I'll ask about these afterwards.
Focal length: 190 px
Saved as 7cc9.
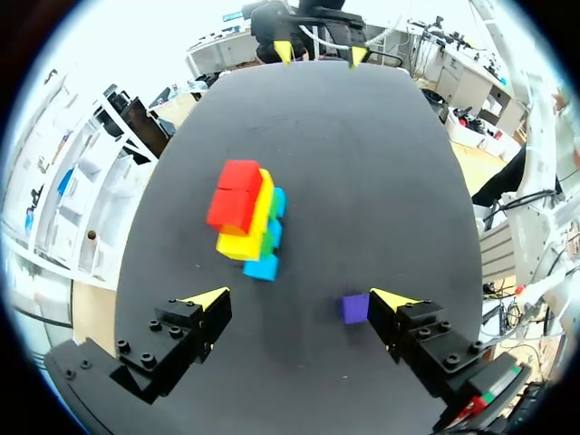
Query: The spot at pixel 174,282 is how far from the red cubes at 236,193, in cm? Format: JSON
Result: {"result_cm": 21.1}
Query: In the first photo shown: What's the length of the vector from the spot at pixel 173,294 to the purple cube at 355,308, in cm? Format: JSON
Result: {"result_cm": 26.5}
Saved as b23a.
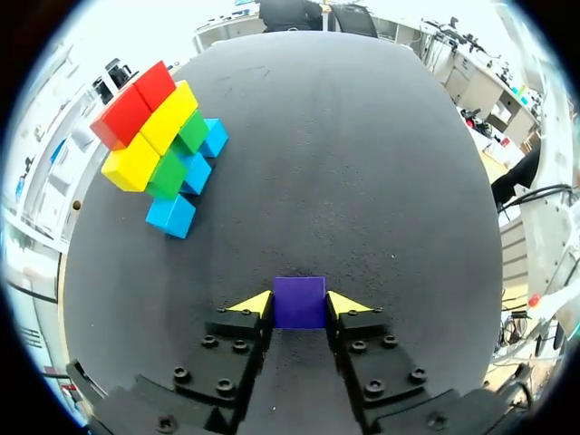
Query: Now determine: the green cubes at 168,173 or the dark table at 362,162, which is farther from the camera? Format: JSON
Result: {"result": "dark table"}
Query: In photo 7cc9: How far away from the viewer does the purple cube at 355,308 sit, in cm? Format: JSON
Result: {"result_cm": 18.4}
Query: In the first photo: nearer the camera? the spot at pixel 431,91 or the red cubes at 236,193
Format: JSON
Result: {"result": "red cubes at 236,193"}
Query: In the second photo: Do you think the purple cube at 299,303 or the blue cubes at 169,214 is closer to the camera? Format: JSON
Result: {"result": "purple cube"}
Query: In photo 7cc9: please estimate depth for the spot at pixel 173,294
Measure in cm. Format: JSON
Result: {"result_cm": 23.8}
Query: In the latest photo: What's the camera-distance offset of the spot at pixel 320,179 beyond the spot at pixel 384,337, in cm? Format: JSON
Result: {"result_cm": 10.0}
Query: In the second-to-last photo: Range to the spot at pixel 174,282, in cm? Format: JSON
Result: {"result_cm": 24.6}
